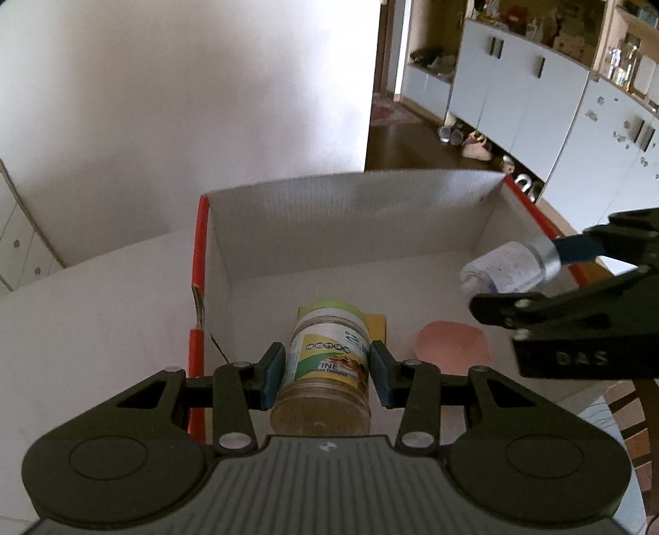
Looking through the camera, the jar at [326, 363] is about 119 millimeters away.
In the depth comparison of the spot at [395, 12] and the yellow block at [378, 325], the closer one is the yellow block at [378, 325].
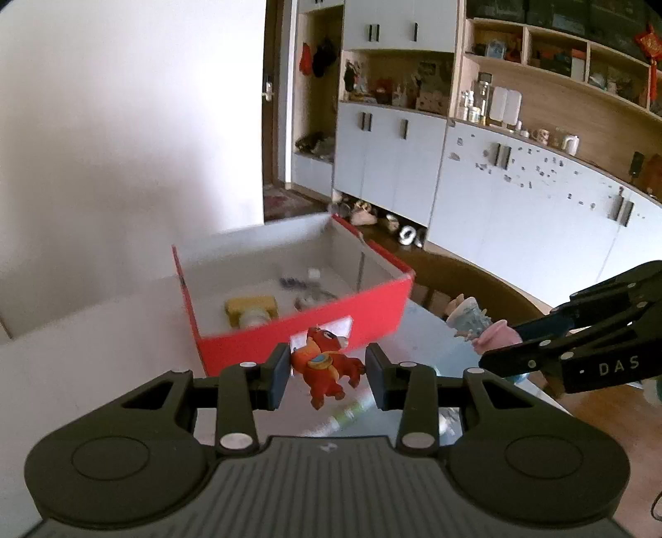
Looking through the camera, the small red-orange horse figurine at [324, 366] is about 140 millimeters away.
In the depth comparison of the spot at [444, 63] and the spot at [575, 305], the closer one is the spot at [575, 305].
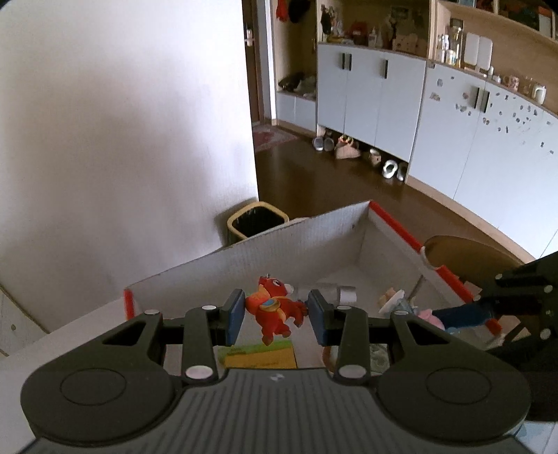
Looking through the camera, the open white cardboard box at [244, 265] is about 257 millimeters away.
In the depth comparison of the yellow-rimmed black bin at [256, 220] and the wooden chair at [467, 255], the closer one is the wooden chair.
